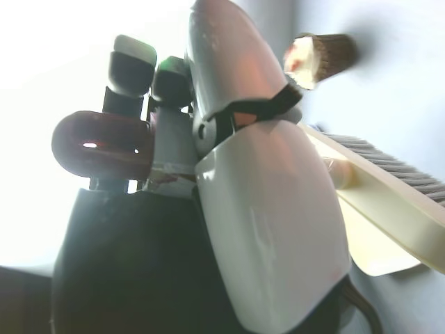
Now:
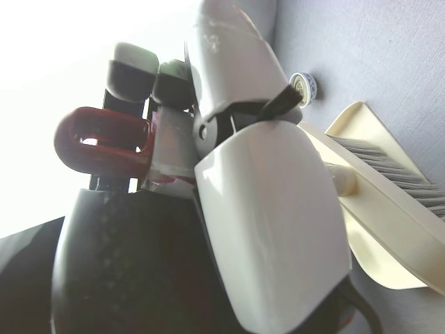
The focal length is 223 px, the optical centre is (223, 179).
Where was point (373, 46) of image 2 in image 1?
[353, 121]
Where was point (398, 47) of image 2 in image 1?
[365, 125]
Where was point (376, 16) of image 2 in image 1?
[354, 106]
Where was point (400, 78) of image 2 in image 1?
[368, 141]
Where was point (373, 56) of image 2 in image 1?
[354, 126]
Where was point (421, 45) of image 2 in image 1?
[375, 128]
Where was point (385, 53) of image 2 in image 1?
[360, 126]
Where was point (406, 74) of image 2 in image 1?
[370, 140]
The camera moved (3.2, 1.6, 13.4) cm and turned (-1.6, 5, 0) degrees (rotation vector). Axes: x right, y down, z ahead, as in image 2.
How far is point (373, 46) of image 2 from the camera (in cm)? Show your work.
Match in image 1: (353, 121)
Lens distortion: too large to triangulate
Depth by eye ~ 15.5 cm
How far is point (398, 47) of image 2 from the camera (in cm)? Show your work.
Match in image 1: (365, 125)
Lens distortion: too large to triangulate
Depth by eye ~ 13.8 cm
